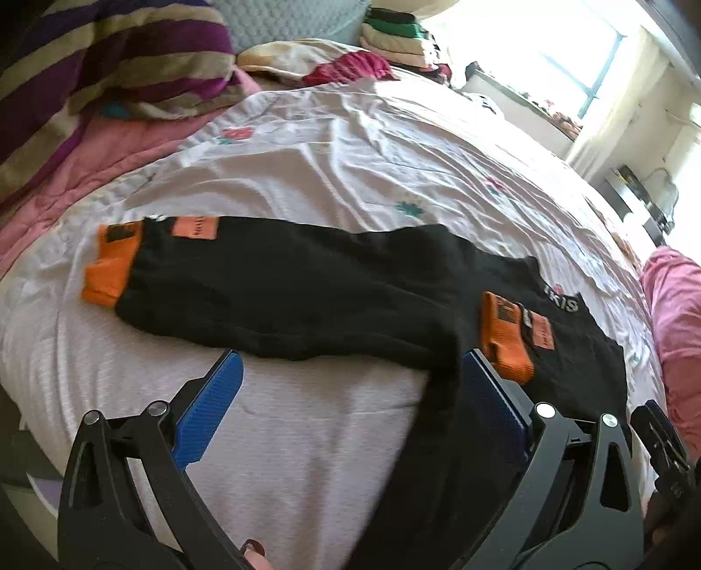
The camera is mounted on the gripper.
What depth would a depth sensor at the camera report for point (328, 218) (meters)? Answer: 0.275 meters
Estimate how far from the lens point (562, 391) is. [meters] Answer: 0.192 meters
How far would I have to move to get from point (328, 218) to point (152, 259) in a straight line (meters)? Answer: 0.176 meters
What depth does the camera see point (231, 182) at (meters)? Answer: 0.258 meters
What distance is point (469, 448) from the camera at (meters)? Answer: 0.150 meters
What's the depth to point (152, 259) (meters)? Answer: 0.174 meters
